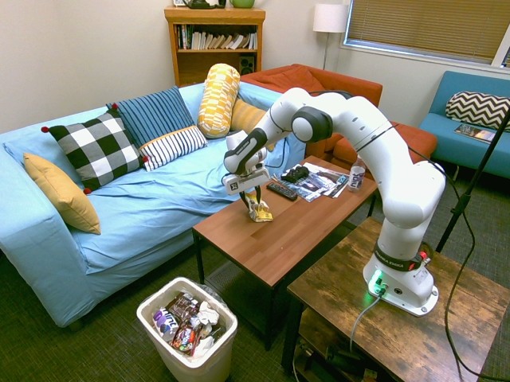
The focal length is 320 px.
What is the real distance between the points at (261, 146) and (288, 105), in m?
0.171
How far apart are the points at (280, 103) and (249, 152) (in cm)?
20.6
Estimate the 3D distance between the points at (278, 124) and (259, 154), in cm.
21.9
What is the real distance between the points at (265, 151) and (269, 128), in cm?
20.5
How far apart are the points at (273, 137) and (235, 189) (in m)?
0.379
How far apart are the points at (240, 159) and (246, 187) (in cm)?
24.8
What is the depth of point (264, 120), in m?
1.020
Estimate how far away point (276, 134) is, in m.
1.019
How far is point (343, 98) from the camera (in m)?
0.882
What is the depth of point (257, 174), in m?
1.346
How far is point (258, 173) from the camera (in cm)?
134.6
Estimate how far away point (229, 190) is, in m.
1.328
